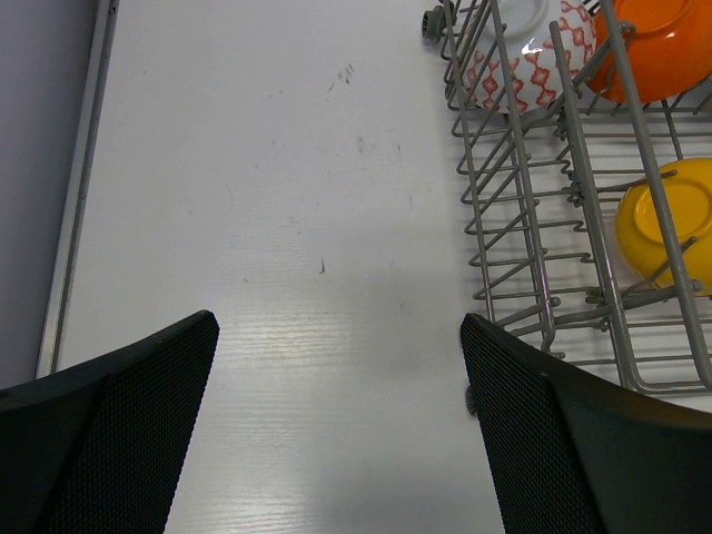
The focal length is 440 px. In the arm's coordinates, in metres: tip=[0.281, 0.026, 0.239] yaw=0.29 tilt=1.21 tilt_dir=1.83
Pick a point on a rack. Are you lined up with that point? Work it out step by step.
Rack: pixel (560, 210)
Spot straight below the gripper: (331, 378)
Gap right in the image ~ 0.217 m
Gap up in the image ~ 0.160 m
Image right, in the arm's axes = (cos(yaw), sin(yaw)) = (cos(0.29), sin(0.29)) = (0.958, 0.286)
Image up, in the arm's axes = (-sin(yaw), cos(yaw)) = (-0.286, 0.958)
Move = gap right * image right + gap up * image up = 0.217 * (0.958, 0.286) + 0.160 * (-0.286, 0.958) = (0.162, 0.215) m
Target = tip + move = (0.281, 0.026) + (0.162, 0.215) = (0.443, 0.241) m
Distance to move = sqrt(0.162**2 + 0.215**2) = 0.269 m
Lined up (within 0.02 m)? 0.269 >= 0.02, so no
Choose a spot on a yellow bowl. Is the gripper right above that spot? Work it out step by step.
Yellow bowl: pixel (688, 189)
Spot straight below the gripper: (331, 378)
Gap right in the image ~ 0.255 m
Gap up in the image ~ 0.126 m
Image right, in the arm's axes = (cos(yaw), sin(yaw)) = (cos(0.29), sin(0.29)) = (0.958, 0.286)
Image up, in the arm's axes = (-sin(yaw), cos(yaw)) = (-0.286, 0.958)
Move = gap right * image right + gap up * image up = 0.255 * (0.958, 0.286) + 0.126 * (-0.286, 0.958) = (0.208, 0.194) m
Target = tip + move = (0.281, 0.026) + (0.208, 0.194) = (0.489, 0.220) m
Distance to move = sqrt(0.208**2 + 0.194**2) = 0.284 m
Lined up (within 0.02 m)? 0.284 >= 0.02, so no
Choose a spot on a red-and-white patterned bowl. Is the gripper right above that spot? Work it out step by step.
Red-and-white patterned bowl: pixel (527, 17)
Spot straight below the gripper: (331, 378)
Gap right in the image ~ 0.148 m
Gap up in the image ~ 0.271 m
Image right, in the arm's axes = (cos(yaw), sin(yaw)) = (cos(0.29), sin(0.29)) = (0.958, 0.286)
Image up, in the arm's axes = (-sin(yaw), cos(yaw)) = (-0.286, 0.958)
Move = gap right * image right + gap up * image up = 0.148 * (0.958, 0.286) + 0.271 * (-0.286, 0.958) = (0.064, 0.302) m
Target = tip + move = (0.281, 0.026) + (0.064, 0.302) = (0.345, 0.328) m
Distance to move = sqrt(0.064**2 + 0.302**2) = 0.309 m
Lined up (within 0.02 m)? 0.309 >= 0.02, so no
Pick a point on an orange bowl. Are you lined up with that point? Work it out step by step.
Orange bowl: pixel (671, 47)
Spot straight below the gripper: (331, 378)
Gap right in the image ~ 0.268 m
Gap up in the image ~ 0.255 m
Image right, in the arm's axes = (cos(yaw), sin(yaw)) = (cos(0.29), sin(0.29)) = (0.958, 0.286)
Image up, in the arm's axes = (-sin(yaw), cos(yaw)) = (-0.286, 0.958)
Move = gap right * image right + gap up * image up = 0.268 * (0.958, 0.286) + 0.255 * (-0.286, 0.958) = (0.184, 0.321) m
Target = tip + move = (0.281, 0.026) + (0.184, 0.321) = (0.465, 0.347) m
Distance to move = sqrt(0.184**2 + 0.321**2) = 0.370 m
Lined up (within 0.02 m)? 0.370 >= 0.02, so no
